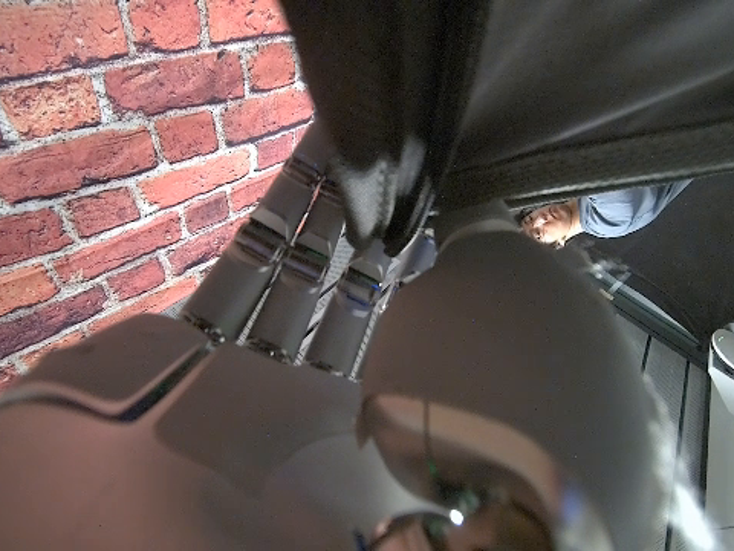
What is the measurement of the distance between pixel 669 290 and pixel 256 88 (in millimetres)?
2113

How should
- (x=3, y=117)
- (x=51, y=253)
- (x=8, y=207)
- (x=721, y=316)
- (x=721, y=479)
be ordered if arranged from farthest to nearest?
(x=721, y=316) → (x=721, y=479) → (x=51, y=253) → (x=8, y=207) → (x=3, y=117)

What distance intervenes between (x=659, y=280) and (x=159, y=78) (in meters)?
2.204

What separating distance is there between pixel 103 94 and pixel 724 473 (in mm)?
2340

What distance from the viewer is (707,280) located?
169.2cm

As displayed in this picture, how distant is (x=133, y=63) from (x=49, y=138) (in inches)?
5.06

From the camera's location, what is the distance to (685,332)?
69.08 inches

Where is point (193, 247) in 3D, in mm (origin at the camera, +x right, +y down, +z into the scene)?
(-325, -48, 619)

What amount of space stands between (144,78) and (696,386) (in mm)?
2368

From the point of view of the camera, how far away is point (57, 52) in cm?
35.1

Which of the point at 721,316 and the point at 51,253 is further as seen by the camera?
the point at 721,316

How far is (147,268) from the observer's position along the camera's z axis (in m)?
0.569

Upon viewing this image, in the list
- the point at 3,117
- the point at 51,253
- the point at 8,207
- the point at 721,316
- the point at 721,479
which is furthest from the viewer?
the point at 721,316

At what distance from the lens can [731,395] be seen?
1624 millimetres

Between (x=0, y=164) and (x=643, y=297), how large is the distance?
2245 mm

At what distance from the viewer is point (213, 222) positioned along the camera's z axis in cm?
62.6

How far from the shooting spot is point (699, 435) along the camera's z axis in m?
1.557

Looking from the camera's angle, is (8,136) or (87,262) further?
(87,262)

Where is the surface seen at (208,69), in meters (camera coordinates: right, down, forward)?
(-0.225, -0.269, 0.480)

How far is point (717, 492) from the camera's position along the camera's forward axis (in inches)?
56.69

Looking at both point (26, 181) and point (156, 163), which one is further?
point (156, 163)

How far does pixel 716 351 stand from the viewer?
5.354 ft

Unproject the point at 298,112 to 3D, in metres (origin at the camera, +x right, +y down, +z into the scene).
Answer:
(-0.129, -0.280, 0.639)
